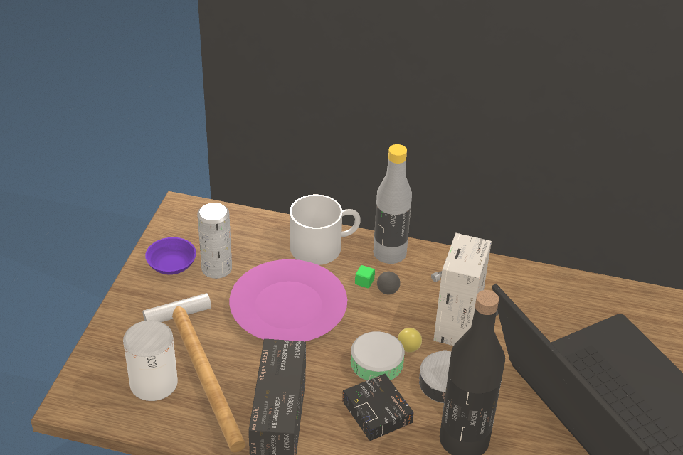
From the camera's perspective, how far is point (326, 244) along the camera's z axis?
1912mm

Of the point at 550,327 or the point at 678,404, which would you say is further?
the point at 550,327

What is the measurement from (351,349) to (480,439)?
285 millimetres

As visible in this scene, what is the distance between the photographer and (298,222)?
1.970 metres

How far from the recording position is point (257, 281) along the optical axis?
1.888 metres

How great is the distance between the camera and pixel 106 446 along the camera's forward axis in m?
1.660

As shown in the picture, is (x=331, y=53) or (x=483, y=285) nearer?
(x=483, y=285)

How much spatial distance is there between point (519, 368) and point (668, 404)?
0.235m

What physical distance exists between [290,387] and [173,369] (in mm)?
200

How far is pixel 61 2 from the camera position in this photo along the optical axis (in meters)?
3.946

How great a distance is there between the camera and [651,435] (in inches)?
65.39

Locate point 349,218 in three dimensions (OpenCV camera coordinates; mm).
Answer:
(17, -19, 2330)

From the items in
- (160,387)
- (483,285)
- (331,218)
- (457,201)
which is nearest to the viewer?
(160,387)

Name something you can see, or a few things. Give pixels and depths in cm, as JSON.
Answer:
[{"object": "ball", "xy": [410, 339], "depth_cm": 176.3}, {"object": "box", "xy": [278, 398], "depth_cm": 159.1}]

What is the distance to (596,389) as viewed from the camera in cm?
172.4

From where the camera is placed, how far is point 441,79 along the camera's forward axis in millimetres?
2048

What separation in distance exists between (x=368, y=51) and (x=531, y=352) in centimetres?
70.5

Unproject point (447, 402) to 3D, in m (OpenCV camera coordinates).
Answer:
(0.153, 0.253, 1.585)
